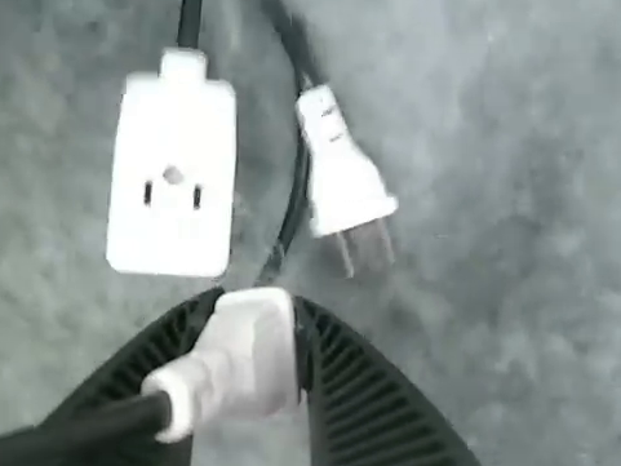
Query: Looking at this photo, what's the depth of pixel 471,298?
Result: The depth of pixel 471,298 is 17.8 centimetres.
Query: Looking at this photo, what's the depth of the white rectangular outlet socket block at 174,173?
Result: The depth of the white rectangular outlet socket block at 174,173 is 14.1 centimetres.
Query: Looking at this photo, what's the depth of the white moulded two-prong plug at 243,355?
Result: The depth of the white moulded two-prong plug at 243,355 is 9.6 centimetres.
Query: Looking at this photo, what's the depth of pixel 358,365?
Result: The depth of pixel 358,365 is 10.6 centimetres.
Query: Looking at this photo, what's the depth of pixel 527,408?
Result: The depth of pixel 527,408 is 18.3 centimetres.
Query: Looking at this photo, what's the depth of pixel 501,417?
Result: The depth of pixel 501,417 is 18.1 centimetres.
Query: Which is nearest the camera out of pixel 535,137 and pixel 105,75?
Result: Of pixel 535,137 and pixel 105,75, the shallower in depth is pixel 105,75.
